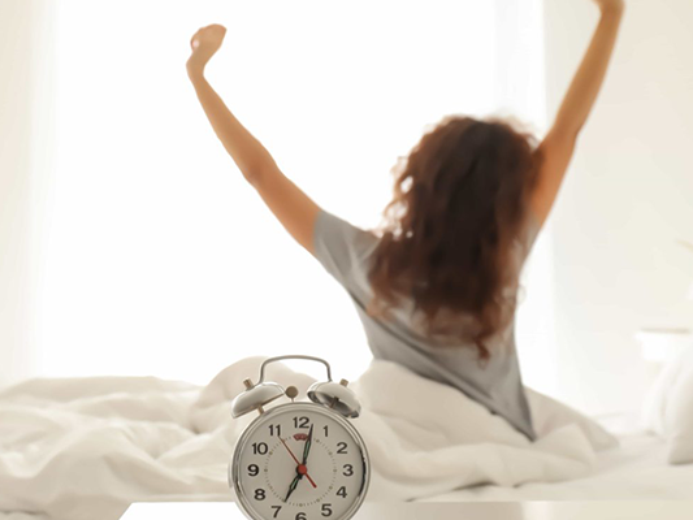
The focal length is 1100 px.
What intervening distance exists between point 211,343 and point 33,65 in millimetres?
1255

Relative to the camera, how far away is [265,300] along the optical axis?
4179 mm

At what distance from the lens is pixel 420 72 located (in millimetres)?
4220

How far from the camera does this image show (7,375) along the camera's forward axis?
412 cm

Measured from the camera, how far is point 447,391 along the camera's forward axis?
77.7 inches

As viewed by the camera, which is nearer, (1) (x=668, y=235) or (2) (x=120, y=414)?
(2) (x=120, y=414)

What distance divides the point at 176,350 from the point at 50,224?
676 millimetres

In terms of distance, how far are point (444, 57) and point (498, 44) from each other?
216mm

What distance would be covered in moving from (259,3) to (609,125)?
1.41 m

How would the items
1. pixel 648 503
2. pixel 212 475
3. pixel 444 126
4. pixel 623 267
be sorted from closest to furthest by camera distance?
1. pixel 648 503
2. pixel 212 475
3. pixel 444 126
4. pixel 623 267

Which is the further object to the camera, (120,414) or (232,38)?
(232,38)

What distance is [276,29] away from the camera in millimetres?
4195

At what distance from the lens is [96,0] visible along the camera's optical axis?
13.7ft

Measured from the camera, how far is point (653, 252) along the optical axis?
162 inches

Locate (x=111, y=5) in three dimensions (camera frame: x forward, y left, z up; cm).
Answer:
(418, 90, 97)

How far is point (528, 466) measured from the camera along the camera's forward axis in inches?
72.5

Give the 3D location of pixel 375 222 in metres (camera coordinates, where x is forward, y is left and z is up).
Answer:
(4.20, -0.11, 0.14)

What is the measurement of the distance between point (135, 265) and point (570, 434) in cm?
253

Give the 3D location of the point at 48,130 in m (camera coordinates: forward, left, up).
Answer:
(4.14, 1.13, 0.49)

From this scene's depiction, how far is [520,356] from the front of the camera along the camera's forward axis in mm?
4148

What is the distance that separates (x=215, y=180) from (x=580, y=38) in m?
1.48

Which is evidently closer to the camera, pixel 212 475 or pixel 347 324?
pixel 212 475

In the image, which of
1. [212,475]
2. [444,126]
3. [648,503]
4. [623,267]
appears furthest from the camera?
[623,267]
